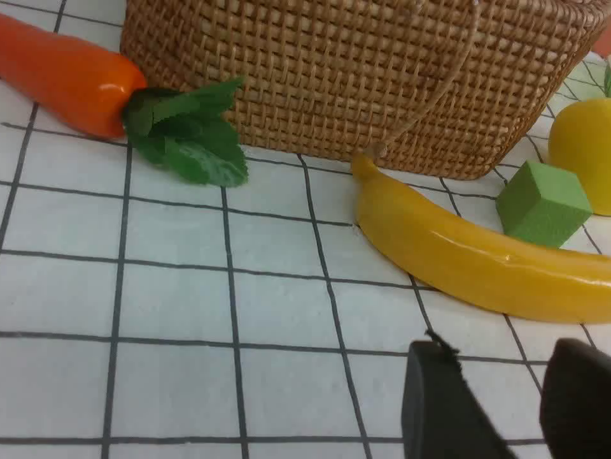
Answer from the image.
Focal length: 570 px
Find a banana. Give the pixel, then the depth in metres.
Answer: (501, 268), 0.280 m
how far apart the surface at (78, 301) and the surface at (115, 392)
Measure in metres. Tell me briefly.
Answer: Just about 0.045 m.
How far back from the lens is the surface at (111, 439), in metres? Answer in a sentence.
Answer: It's about 0.201 m away.
